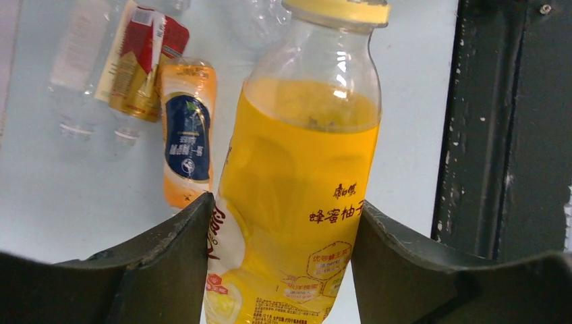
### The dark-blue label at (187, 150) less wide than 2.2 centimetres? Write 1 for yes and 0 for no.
0

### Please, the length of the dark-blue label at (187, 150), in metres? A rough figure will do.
0.10 metres

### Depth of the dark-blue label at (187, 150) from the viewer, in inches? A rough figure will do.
14 inches

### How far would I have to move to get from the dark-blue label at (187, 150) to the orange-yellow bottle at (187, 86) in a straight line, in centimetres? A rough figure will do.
8 centimetres

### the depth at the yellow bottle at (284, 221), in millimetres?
101 millimetres

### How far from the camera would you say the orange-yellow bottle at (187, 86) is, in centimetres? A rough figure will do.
36 centimetres

